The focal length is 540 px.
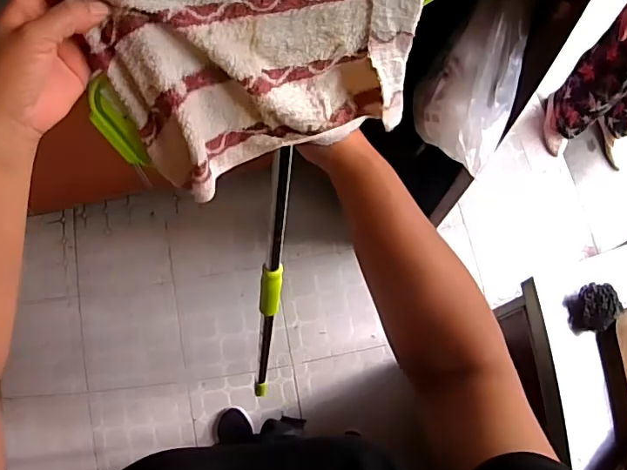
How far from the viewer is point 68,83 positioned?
31.4cm

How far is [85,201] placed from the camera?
1599mm

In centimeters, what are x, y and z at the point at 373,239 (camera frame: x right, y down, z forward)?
(4.8, 0.4, 42.4)

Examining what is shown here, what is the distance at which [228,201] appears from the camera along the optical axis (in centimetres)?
171.5

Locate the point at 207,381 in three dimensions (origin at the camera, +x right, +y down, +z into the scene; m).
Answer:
(-0.291, 0.424, 1.473)

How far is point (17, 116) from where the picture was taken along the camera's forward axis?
28.2 centimetres

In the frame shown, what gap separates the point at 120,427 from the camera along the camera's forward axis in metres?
1.426

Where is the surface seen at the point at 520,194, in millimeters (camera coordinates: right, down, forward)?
(697, -118, 1694)

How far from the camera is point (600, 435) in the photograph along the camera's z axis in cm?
71.3

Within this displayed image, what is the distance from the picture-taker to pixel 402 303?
42.0 centimetres

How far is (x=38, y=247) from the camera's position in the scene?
1545 mm

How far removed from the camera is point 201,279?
156.8cm
